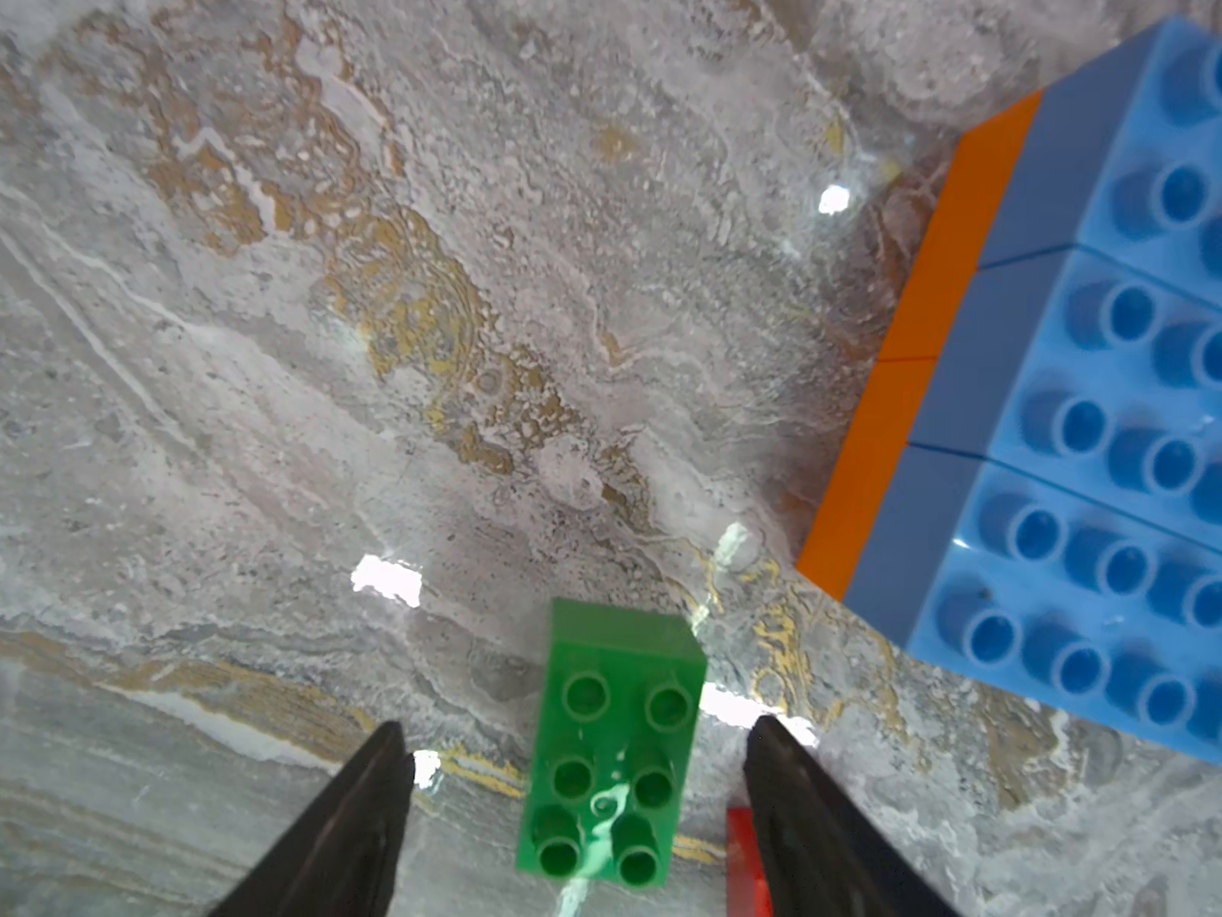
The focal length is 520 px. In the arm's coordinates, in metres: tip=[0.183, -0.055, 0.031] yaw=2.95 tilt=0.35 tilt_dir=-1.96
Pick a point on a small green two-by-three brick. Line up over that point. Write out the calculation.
Small green two-by-three brick: at (616, 675)
Spot straight below the gripper: (580, 722)
Error right in the picture ~ 0.007 m
Error up in the picture ~ 0.010 m
Picture right, in the arm's axes = (cos(yaw), sin(yaw)) = (cos(2.95), sin(2.95)) = (-0.982, 0.190)
Picture up, in the arm's axes = (-sin(yaw), cos(yaw)) = (-0.190, -0.982)
Move = error right * picture right + error up * picture up = 0.007 * (-0.982, 0.190) + 0.010 * (-0.190, -0.982) = (-0.009, -0.008) m
New position = tip + move = (0.183, -0.055) + (-0.009, -0.008) = (0.174, -0.063) m
Length of the move = sqrt((-0.009)**2 + (-0.008)**2) = 0.012 m
Lined up to begin with (within 0.02 m)? 0.012 < 0.02, so yes
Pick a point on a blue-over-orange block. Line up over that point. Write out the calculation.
Blue-over-orange block: at (1123, 380)
Spot straight below the gripper: (580, 722)
Error right in the picture ~ 0.082 m
Error up in the picture ~ 0.063 m
Picture right, in the arm's axes = (cos(yaw), sin(yaw)) = (cos(2.95), sin(2.95)) = (-0.982, 0.190)
Picture up, in the arm's axes = (-sin(yaw), cos(yaw)) = (-0.190, -0.982)
Move = error right * picture right + error up * picture up = 0.082 * (-0.982, 0.190) + 0.063 * (-0.190, -0.982) = (-0.092, -0.046) m
New position = tip + move = (0.183, -0.055) + (-0.092, -0.046) = (0.091, -0.101) m
Length of the move = sqrt((-0.092)**2 + (-0.046)**2) = 0.103 m
Lined up to begin with (within 0.02 m)? 0.103 >= 0.02, so no
